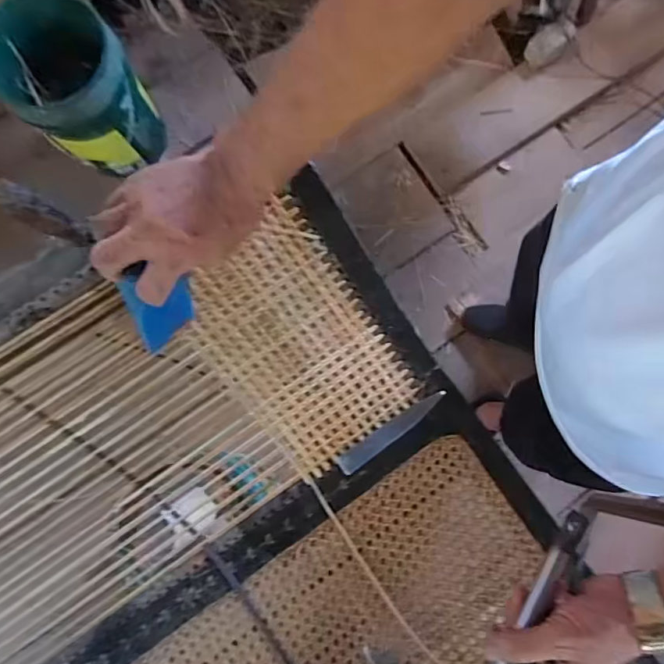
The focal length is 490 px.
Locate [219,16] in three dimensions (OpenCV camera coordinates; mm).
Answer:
(-285, -888, 1586)

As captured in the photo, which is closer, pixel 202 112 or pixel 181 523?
pixel 181 523

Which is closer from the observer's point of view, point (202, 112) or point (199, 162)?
point (199, 162)

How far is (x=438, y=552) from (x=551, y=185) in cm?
120.0

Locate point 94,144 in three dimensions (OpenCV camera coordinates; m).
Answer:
(-0.557, -0.453, 1.408)

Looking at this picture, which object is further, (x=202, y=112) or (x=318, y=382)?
(x=202, y=112)

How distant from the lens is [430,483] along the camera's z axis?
52.5 cm

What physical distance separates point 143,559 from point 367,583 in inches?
9.65

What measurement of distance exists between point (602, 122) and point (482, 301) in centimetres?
66.7

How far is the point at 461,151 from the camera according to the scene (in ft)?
4.62

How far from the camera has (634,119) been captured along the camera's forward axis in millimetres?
1370

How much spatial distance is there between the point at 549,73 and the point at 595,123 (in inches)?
7.69

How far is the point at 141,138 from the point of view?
1431 mm

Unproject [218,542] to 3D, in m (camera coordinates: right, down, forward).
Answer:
(-0.118, 0.238, 0.554)

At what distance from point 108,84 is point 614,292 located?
4.225 feet

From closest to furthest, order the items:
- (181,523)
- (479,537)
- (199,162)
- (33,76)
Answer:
(199,162) → (479,537) → (181,523) → (33,76)

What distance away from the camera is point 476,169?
1407 millimetres

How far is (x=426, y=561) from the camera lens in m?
0.50

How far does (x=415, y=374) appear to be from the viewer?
562 millimetres

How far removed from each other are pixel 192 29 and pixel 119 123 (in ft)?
1.28

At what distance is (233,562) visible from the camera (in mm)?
546

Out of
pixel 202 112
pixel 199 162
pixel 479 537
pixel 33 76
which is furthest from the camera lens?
pixel 202 112

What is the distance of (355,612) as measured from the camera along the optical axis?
1.650 feet
